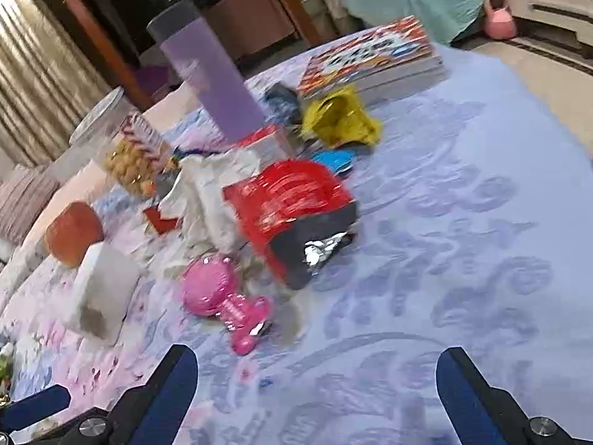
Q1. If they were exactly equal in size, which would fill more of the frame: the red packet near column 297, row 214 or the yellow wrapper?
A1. the red packet

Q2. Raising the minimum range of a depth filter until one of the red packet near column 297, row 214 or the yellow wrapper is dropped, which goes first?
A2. the red packet

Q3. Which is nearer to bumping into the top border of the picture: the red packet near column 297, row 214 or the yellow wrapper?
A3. the yellow wrapper

